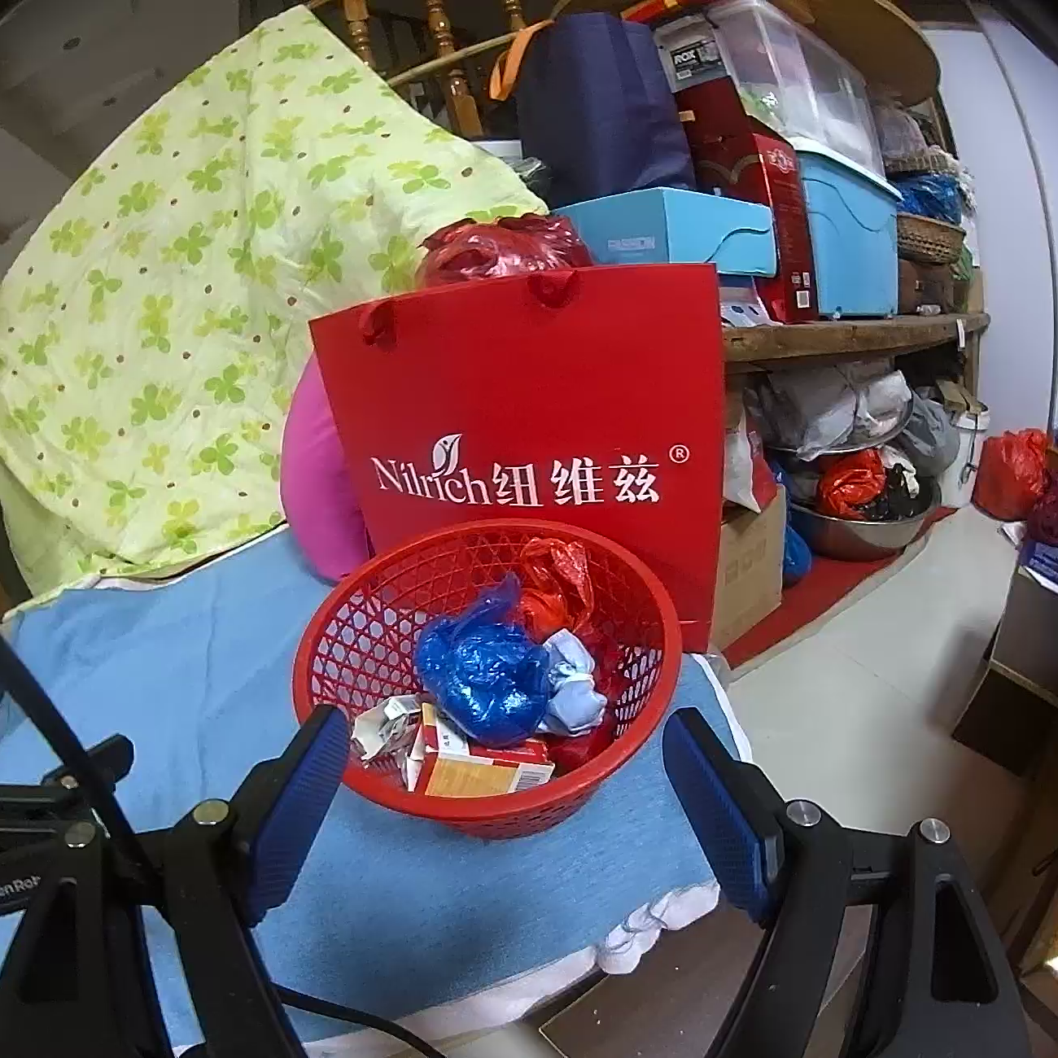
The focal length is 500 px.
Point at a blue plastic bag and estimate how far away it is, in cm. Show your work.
Pixel: (486, 674)
Endpoints: (460, 615), (532, 733)
Size in pixels = √((532 − 460)² + (733 − 615)²) = 138 px
Physical size ≈ 8.2 cm
Depth = focal length × physical size ÷ size in pixels = 500 × 8.2 ÷ 138 = 29.7 cm
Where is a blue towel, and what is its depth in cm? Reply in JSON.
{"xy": [404, 916], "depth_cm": 28.4}
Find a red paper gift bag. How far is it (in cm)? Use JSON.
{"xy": [544, 395], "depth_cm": 32.7}
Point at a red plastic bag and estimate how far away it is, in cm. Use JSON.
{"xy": [857, 479], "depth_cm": 94.8}
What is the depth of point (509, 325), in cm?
30.1
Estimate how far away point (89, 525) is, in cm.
82.2
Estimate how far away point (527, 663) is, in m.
0.28
